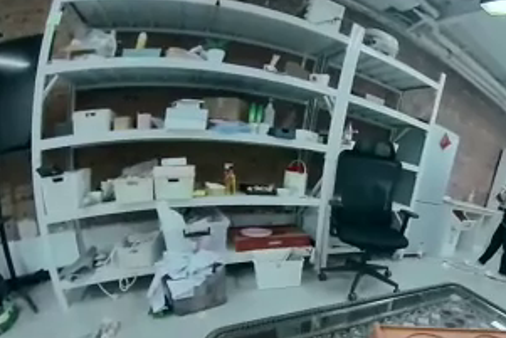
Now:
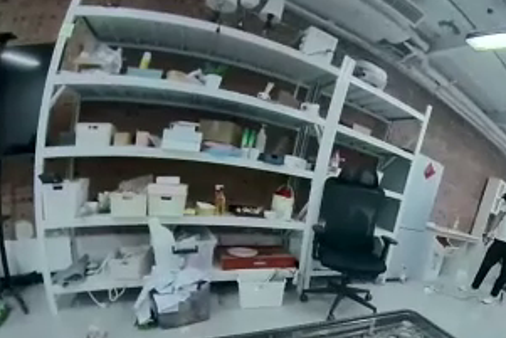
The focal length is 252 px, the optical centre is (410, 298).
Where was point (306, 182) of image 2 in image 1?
[319, 156]
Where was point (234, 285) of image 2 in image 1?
[250, 266]
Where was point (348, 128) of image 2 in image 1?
[361, 98]
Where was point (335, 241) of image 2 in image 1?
[352, 216]
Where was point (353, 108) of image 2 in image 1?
[363, 79]
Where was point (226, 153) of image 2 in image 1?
[233, 130]
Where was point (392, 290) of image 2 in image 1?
[410, 265]
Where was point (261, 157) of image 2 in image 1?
[271, 131]
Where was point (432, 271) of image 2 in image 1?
[449, 246]
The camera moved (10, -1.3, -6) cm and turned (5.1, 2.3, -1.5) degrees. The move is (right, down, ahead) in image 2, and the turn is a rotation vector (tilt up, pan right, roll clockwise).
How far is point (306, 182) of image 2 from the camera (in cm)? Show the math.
Match in image 1: (319, 156)
Lens distortion: too large to triangulate
Depth ≈ 223.0 cm
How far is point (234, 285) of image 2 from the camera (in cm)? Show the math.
Match in image 1: (250, 266)
Lens distortion: too large to triangulate
Depth ≈ 186.2 cm
